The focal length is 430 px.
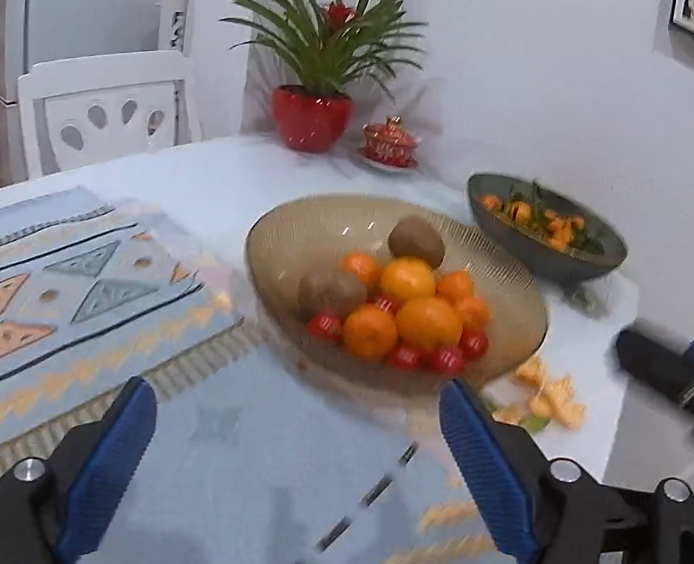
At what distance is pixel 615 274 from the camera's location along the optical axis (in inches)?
25.71

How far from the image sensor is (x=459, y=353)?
336 mm

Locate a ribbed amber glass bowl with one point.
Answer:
(288, 228)

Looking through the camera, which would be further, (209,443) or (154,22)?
(154,22)

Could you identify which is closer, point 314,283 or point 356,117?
point 314,283

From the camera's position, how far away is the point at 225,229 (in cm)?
49.8

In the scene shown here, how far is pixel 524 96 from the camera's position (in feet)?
2.17

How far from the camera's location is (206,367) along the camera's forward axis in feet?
0.99

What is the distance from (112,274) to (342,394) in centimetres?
23.7

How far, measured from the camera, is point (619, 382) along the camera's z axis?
40.8 cm

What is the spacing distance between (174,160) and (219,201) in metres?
0.18

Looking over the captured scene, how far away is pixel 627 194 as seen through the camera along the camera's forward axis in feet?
2.00

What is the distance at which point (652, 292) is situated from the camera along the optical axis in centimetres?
62.9

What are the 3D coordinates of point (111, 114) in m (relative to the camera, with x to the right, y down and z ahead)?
(-0.427, -0.311, 0.670)

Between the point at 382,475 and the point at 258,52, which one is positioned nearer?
the point at 382,475

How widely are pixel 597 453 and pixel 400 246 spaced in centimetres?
28.7

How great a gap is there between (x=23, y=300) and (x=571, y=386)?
0.52 metres

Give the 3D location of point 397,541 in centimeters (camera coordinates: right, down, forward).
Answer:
(3.3, 15.1, 21.9)
